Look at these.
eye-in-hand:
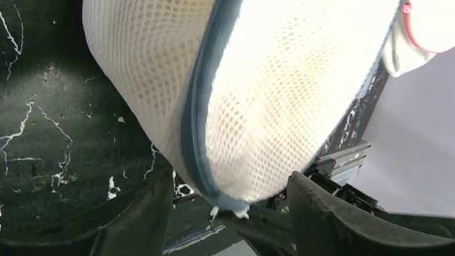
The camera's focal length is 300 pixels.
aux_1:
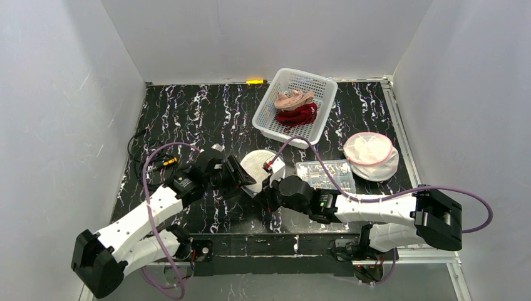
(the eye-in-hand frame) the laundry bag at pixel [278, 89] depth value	164 millimeters
